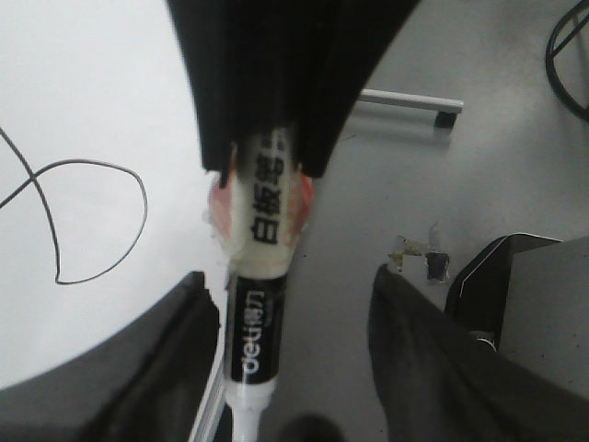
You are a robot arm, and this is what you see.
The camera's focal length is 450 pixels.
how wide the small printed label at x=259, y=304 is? Approx. 0.4 inches
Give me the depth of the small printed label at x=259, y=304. Approx. 3.9 inches
